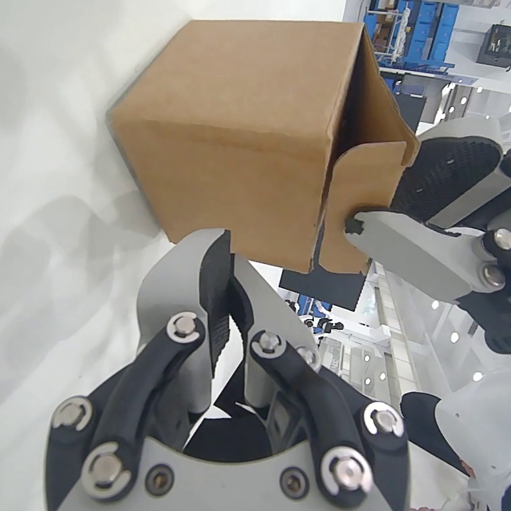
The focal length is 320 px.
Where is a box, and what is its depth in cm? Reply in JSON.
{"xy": [258, 130], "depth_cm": 10.2}
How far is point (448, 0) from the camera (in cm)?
498.3
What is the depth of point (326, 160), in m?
0.102
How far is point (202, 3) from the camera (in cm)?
15.9
